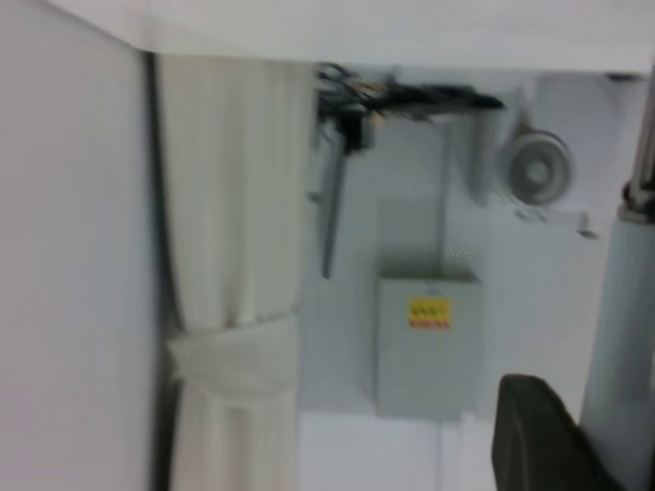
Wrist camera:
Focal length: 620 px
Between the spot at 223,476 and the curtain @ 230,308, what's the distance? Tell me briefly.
I get 246 mm.
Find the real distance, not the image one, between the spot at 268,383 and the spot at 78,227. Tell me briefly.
~392 mm
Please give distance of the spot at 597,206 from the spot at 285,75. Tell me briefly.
Roughly 2220 mm.
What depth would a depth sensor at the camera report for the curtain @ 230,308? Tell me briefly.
Roughly 857 mm from the viewpoint.
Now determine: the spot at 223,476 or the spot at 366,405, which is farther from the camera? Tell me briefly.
Probably the spot at 366,405.
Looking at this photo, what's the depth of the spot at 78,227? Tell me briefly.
Somewhere near 620 mm.
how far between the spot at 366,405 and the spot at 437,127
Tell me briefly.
It comes to 1637 mm.
